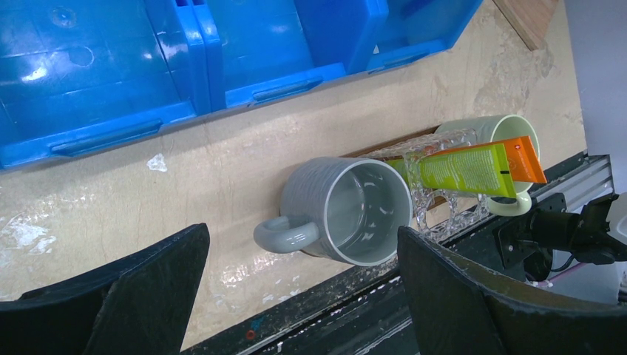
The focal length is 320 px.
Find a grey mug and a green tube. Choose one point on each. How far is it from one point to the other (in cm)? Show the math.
Grey mug: pixel (347, 206), depth ~ 34.5 cm
Green tube: pixel (471, 170), depth ~ 26.6 cm
Gap in the image plane ~ 10.4 cm
Depth gap = 34.5 - 26.6 = 7.9 cm
Distance = sqrt(gap in the image plane**2 + depth gap**2) = sqrt(10.4**2 + 7.9**2) = 13.1 cm
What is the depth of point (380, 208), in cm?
31.9
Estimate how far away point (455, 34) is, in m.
0.373
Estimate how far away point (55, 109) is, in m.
0.261
